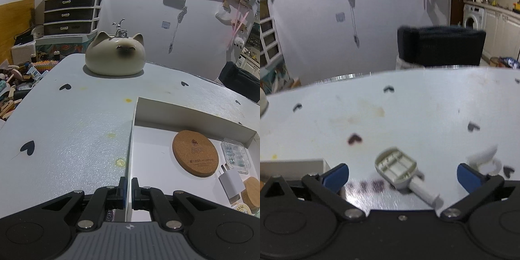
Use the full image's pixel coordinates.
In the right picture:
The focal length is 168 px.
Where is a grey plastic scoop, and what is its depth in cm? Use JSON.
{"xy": [400, 170], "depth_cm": 23.6}
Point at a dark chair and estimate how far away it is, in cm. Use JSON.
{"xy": [440, 44], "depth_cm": 58.2}
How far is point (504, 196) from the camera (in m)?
0.074
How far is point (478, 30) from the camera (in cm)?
56.9
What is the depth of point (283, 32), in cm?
76.5
